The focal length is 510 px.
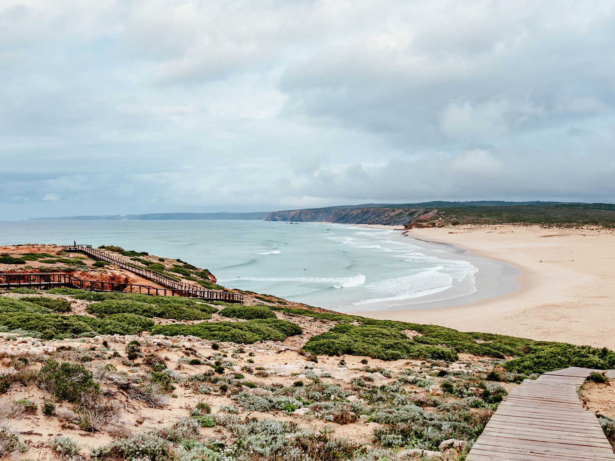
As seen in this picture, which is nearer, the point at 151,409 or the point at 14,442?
the point at 14,442

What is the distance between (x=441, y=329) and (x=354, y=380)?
12293mm

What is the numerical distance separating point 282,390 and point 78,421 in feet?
16.1

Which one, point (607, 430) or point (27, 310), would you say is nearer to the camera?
point (607, 430)

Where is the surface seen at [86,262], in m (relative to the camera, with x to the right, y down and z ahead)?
(-18.94, 3.03, 44.27)

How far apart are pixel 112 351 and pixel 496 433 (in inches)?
403

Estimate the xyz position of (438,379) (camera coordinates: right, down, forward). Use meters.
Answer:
(3.68, 4.25, 13.85)

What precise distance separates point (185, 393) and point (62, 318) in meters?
9.21

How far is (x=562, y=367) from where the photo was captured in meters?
14.5

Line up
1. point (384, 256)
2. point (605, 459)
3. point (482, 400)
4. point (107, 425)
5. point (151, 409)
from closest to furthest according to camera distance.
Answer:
1. point (605, 459)
2. point (107, 425)
3. point (151, 409)
4. point (482, 400)
5. point (384, 256)

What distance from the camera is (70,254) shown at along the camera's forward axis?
48236mm

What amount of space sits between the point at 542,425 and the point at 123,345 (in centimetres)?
1177

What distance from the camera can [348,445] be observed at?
7.73m

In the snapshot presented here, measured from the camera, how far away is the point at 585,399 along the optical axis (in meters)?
11.3

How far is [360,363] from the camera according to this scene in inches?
646

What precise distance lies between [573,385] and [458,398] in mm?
2558

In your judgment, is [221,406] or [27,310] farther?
[27,310]

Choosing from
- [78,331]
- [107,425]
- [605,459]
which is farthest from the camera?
[78,331]

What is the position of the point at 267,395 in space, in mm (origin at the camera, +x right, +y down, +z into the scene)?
(-857, 3670, 10937)

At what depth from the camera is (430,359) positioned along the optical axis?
17.3 meters

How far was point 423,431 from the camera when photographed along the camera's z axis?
8.59 meters

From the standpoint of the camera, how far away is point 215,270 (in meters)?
65.4

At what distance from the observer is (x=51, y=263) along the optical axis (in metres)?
39.8
